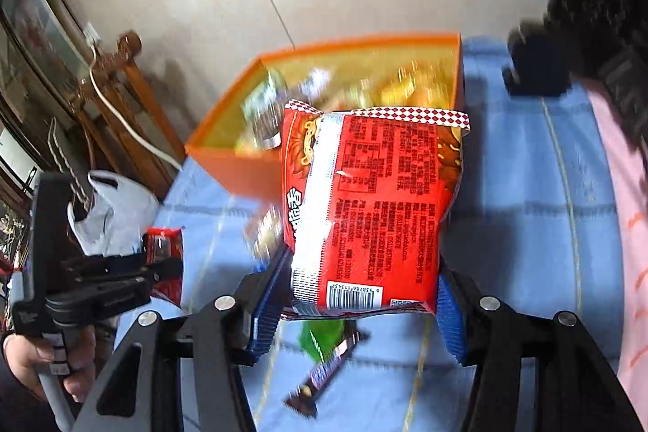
1. Tell me the width of the red packet at (371, 181) in the real world. Report lengths in inches.
About 2.3 in.
2. Say the depth of the red packet at (371, 181). Report lengths in inches.
About 3.9 in.
